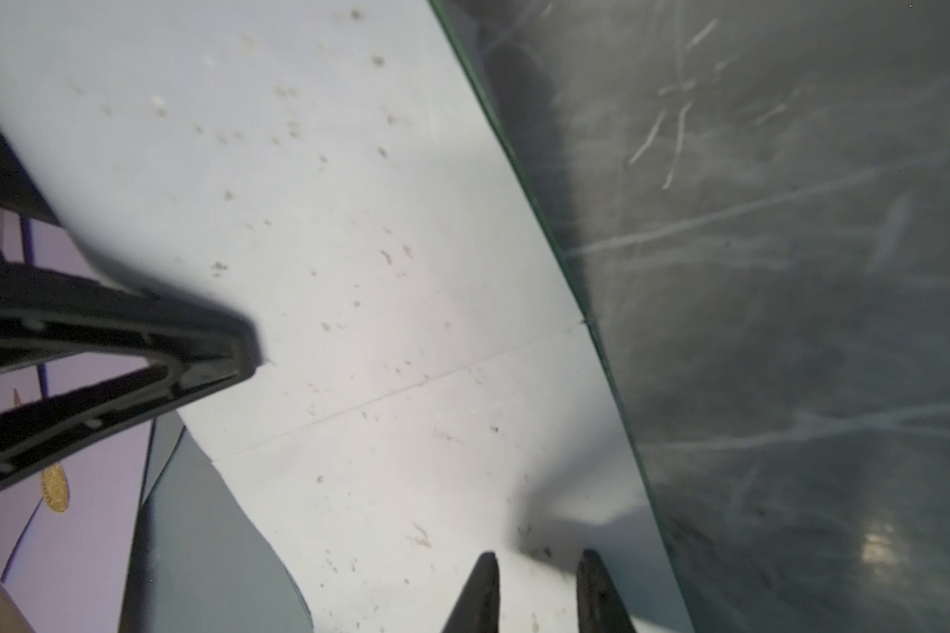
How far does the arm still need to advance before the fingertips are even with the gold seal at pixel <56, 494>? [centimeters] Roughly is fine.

Roughly 7 cm ahead of the tips.

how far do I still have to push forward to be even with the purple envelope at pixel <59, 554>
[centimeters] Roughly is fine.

Still 7 cm.

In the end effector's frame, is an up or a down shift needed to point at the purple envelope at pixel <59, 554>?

The gripper should go down.

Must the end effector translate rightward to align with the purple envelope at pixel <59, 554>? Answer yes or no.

no

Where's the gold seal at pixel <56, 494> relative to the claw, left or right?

Pretty sure it's left.

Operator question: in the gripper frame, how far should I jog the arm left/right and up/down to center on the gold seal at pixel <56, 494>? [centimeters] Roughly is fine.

Move 21 cm to the left and 5 cm down.

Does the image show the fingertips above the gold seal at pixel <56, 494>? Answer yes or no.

No.

